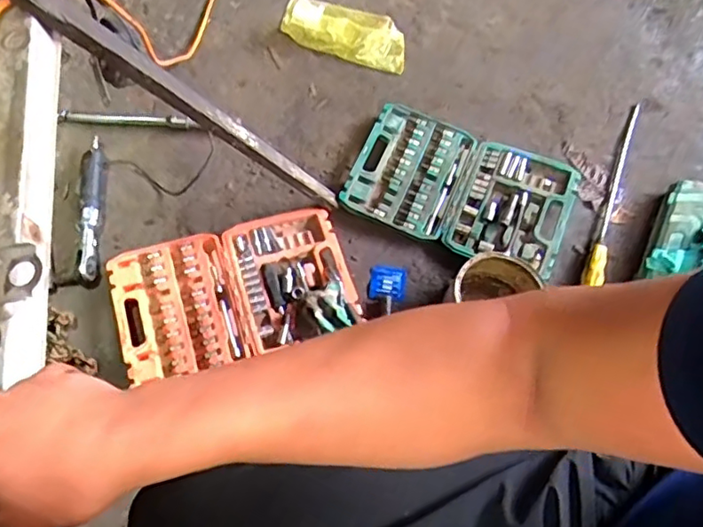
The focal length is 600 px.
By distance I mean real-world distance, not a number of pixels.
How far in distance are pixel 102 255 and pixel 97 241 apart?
2.5cm

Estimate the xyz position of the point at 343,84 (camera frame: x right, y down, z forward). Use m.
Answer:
(-0.018, -0.363, 1.226)

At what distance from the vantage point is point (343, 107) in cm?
121.0

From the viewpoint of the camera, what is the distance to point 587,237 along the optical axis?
1.151m

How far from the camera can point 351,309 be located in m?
1.014

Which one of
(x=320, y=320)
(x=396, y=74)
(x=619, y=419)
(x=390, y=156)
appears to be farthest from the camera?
(x=396, y=74)

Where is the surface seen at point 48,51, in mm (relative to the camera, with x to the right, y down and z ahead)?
(-308, -216, 600)

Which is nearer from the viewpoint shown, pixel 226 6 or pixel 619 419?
pixel 619 419

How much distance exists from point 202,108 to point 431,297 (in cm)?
53.2

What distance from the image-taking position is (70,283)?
0.999 metres

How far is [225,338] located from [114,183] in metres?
0.375

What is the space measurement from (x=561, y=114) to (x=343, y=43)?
0.473 metres

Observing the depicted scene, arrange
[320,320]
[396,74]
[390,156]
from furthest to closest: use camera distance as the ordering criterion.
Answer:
[396,74]
[390,156]
[320,320]

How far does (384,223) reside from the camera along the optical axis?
1.101 m

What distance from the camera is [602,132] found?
1.252m

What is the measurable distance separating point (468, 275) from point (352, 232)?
0.219 metres

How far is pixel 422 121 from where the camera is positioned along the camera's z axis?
3.865ft

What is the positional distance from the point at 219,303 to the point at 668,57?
1.066 meters

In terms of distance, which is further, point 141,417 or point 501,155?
point 501,155

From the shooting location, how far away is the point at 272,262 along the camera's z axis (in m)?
1.044

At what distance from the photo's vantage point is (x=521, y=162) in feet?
3.790

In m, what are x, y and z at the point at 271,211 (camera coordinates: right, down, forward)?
(-0.151, -0.097, 1.125)
